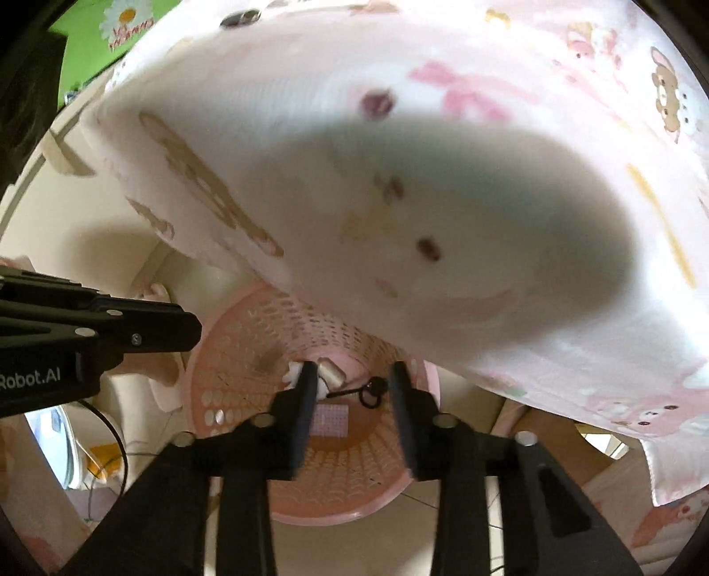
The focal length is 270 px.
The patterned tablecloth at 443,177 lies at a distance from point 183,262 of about 62.2 cm.
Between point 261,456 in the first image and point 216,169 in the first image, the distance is 9.2 cm.
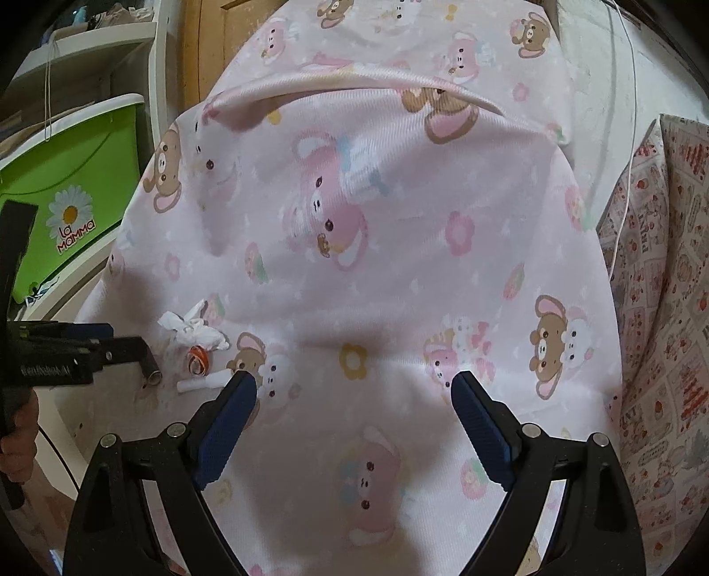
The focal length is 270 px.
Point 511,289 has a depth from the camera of 17.3 cm.
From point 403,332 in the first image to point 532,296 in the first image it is 8.0 cm.
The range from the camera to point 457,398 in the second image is 10.4 cm.
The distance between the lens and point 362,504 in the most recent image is 13.3 cm.
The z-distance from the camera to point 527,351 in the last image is 19.6 cm.
